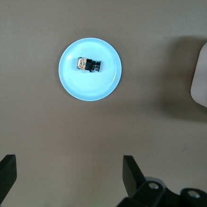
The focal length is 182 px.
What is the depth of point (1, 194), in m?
0.123
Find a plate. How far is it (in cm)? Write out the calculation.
Position in the image: (91, 87)
Edge pixels: (58, 69), (121, 69)
Apparent span = 121 − 58 = 63 px
Physical span ≈ 18.7 cm
Depth = focal length × physical span ÷ apparent span = 182 × 18.7 ÷ 63 = 54.0 cm
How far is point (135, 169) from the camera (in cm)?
12.5
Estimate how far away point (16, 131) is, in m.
0.598
